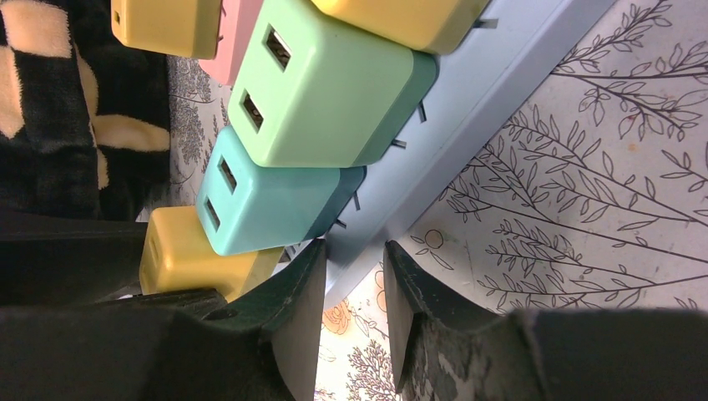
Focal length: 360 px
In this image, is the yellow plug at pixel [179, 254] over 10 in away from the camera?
no
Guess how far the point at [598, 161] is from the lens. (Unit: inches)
Its depth is about 4.1 in.
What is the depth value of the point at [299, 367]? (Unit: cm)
Maybe 8.0 cm.
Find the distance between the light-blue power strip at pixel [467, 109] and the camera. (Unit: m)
The depth is 0.100 m.
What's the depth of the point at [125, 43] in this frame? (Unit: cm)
17.2 cm from the camera.
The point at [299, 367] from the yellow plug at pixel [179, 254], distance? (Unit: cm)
About 6.2 cm apart.
